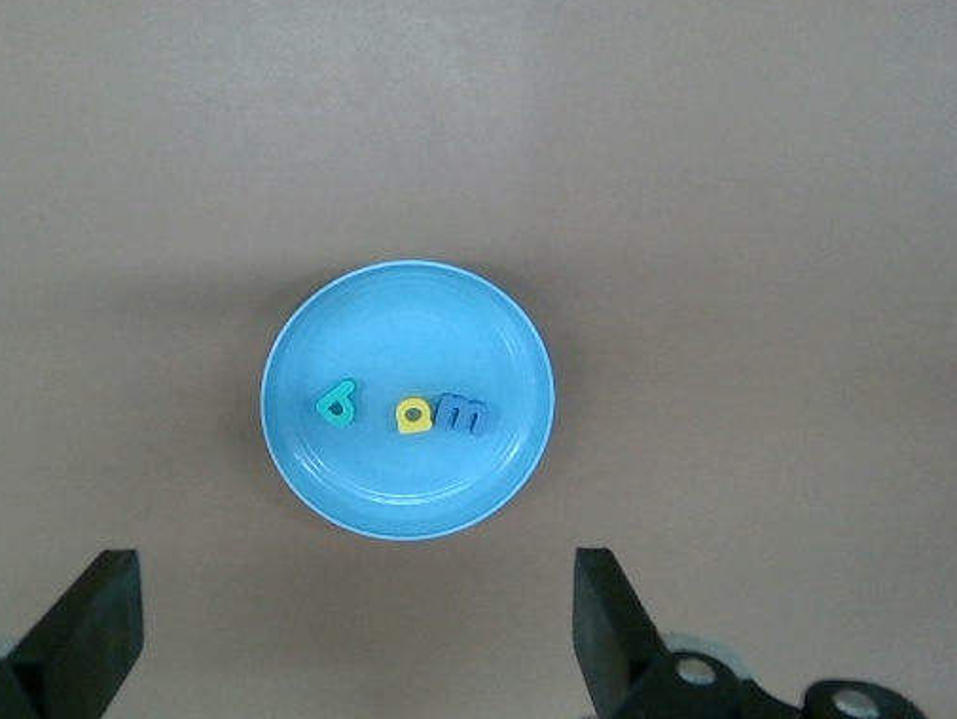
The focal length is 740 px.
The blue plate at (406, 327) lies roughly 34.2 cm from the fingertips.
